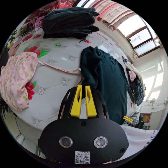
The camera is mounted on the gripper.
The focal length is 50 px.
Is it the case that the spot at (117, 117) is closer to the camera than the spot at (43, 81)? (Y/N)
Answer:
N
Please tell me whether the shirt at (106, 82) or the spot at (68, 52) is farther from the camera.
Answer:
shirt at (106, 82)
Distance between the spot at (120, 109) and the spot at (112, 92) please
Answer in centimetres. Number only.
Answer:
20.7
Report the point-to-point distance between the shirt at (106, 82) and the spot at (72, 74). Answer in centimetres. Number only.
Answer:
24.2
Give me the range from the camera to the spot at (72, 74). Answer in centimetres. Number only.
Answer:
24.2
